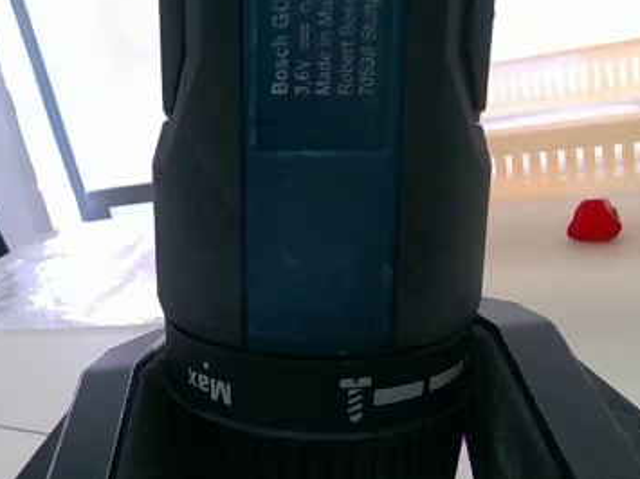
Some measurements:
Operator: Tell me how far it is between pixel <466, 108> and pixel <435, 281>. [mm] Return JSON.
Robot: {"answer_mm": 17}
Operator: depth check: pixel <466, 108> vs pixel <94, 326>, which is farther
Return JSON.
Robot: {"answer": "pixel <94, 326>"}
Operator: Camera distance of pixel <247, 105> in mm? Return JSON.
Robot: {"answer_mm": 67}
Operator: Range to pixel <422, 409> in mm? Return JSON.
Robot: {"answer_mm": 75}
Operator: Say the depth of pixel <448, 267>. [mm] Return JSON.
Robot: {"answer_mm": 72}
